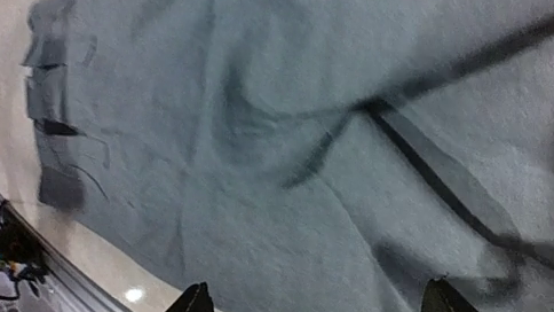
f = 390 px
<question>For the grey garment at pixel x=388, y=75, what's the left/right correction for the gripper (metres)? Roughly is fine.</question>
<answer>0.03 metres to the right to line up with the grey garment at pixel x=388, y=75.</answer>
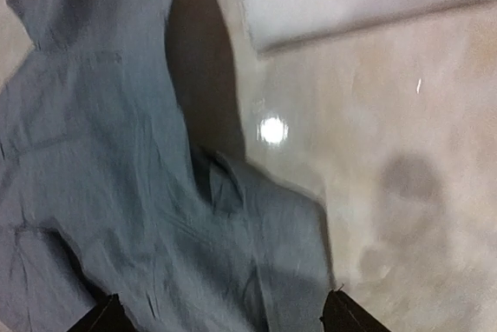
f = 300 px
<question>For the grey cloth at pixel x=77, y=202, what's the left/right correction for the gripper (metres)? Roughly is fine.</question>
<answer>0.13 metres to the left to line up with the grey cloth at pixel x=77, y=202.</answer>
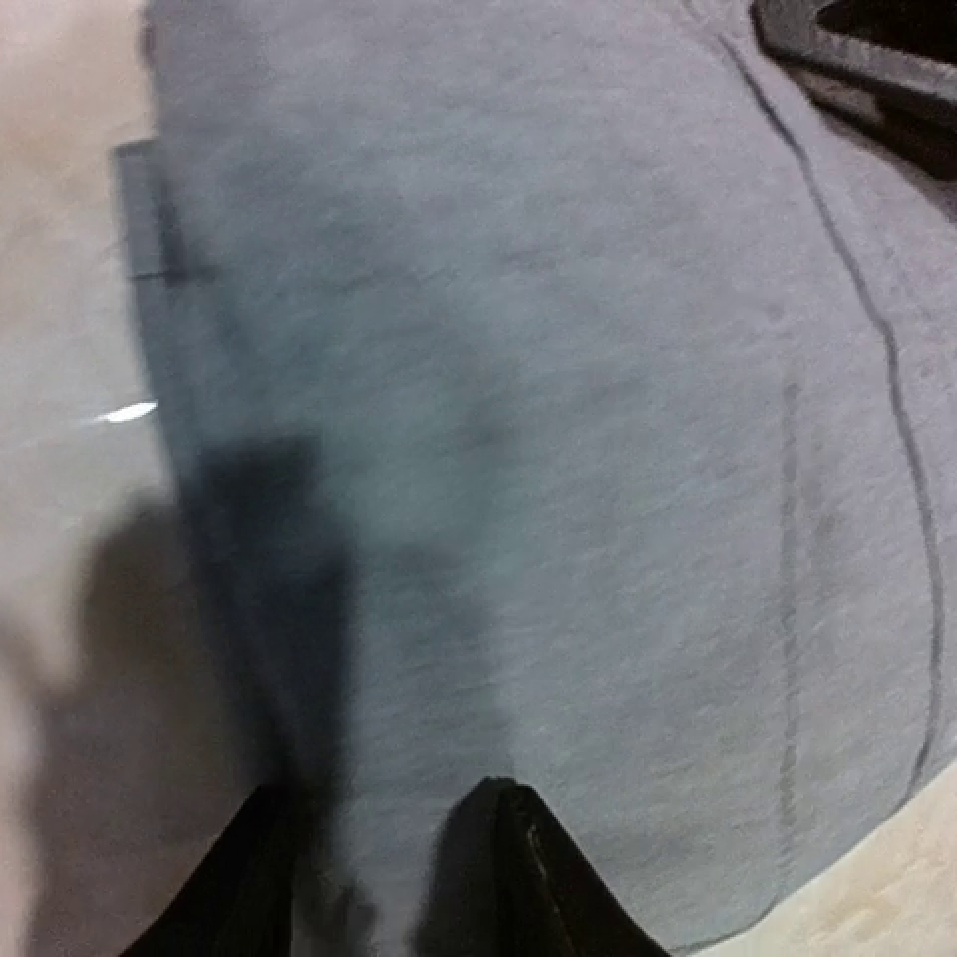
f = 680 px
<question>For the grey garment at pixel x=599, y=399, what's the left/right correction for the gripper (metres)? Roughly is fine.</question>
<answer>0.03 metres to the right to line up with the grey garment at pixel x=599, y=399.</answer>
